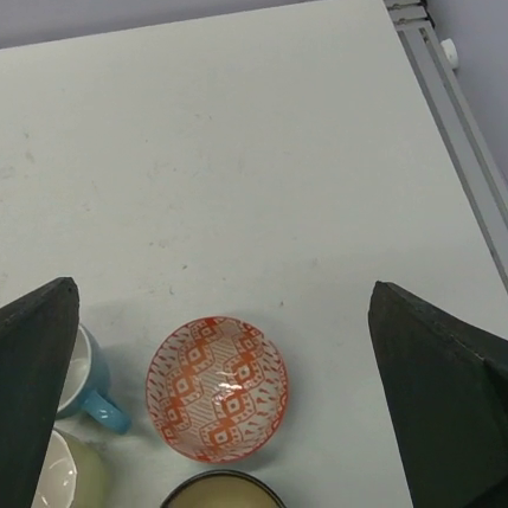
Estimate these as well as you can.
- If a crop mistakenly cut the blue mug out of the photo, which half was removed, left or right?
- Left
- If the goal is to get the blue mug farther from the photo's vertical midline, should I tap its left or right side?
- Right
